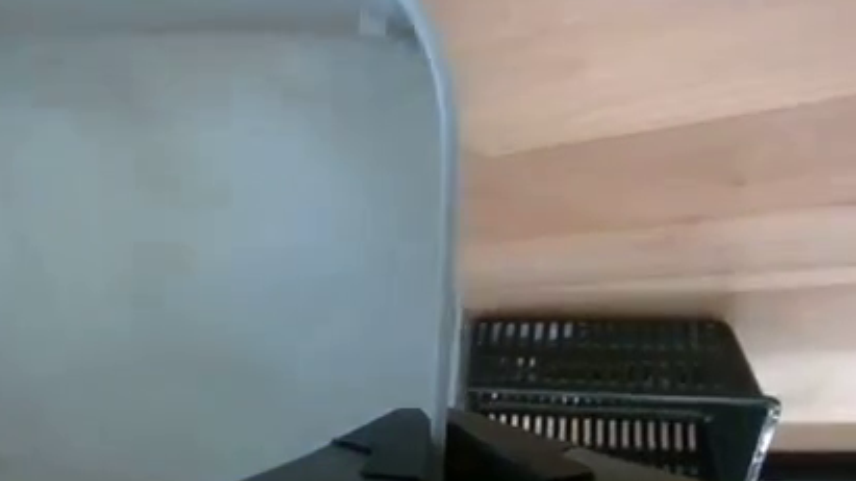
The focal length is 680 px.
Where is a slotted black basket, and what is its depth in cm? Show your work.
Position in the image: (636, 388)
Opposite edges: (468, 336), (774, 418)
Span in pixels = √((774 − 468)² + (418 − 336)²) = 317 px
True span ≈ 13.7 cm
Distance = focal length × true span ÷ span in pixels = 680 × 13.7 ÷ 317 = 29.4 cm
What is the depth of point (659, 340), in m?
0.305
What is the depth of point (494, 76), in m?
0.236
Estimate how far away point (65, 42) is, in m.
0.178
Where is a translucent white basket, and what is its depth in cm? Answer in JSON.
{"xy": [76, 163], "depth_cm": 19.2}
